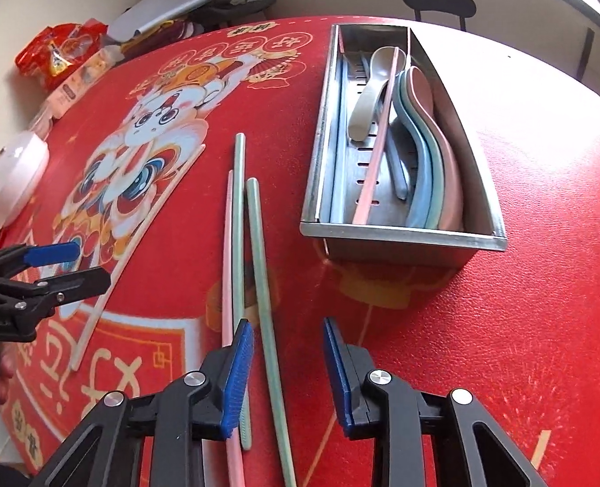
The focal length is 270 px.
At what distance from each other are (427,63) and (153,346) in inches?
12.15

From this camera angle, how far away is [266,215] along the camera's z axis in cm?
17.6

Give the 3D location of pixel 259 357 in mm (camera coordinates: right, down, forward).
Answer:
(-21, 61, 134)

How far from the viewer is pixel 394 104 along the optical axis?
0.566ft

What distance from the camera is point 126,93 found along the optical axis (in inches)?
14.66

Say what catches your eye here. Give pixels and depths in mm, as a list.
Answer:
- steel utensil tray (401, 234): 109 mm
- chopsticks (262, 252): 157 mm

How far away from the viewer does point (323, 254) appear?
6.13 inches

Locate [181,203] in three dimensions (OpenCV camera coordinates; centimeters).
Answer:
(-9.2, -3.2, 19.8)

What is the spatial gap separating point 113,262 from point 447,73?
0.380 m

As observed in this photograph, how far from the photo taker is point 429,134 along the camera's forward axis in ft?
0.495

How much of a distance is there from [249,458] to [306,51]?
40.3cm

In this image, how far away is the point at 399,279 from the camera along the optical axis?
0.140 m

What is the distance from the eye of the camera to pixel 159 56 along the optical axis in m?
0.443

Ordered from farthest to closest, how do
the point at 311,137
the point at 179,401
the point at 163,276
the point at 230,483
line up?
the point at 311,137
the point at 163,276
the point at 230,483
the point at 179,401

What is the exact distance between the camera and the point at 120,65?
53.9 centimetres

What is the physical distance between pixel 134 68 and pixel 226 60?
34.6cm

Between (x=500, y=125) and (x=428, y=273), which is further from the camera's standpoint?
(x=500, y=125)

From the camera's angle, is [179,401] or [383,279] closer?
[179,401]
